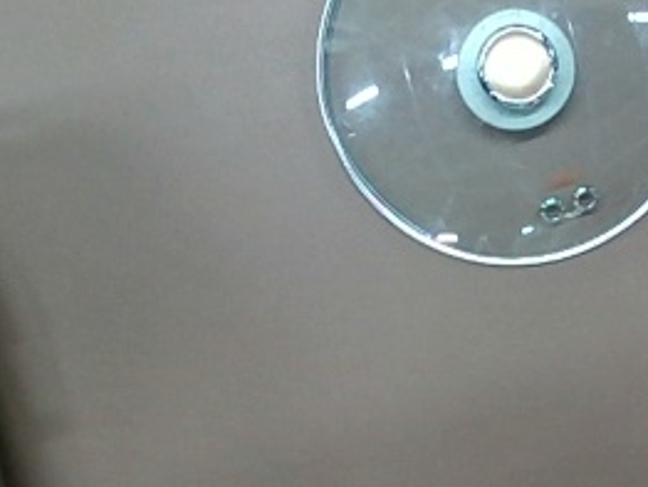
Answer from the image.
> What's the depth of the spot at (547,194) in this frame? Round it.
~0.59 meters
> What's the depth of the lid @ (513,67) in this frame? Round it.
~0.53 meters
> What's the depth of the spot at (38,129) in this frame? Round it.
~0.64 meters
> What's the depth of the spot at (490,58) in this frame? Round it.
~0.54 meters
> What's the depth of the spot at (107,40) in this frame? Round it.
~0.62 meters
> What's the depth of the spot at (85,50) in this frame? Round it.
~0.63 meters
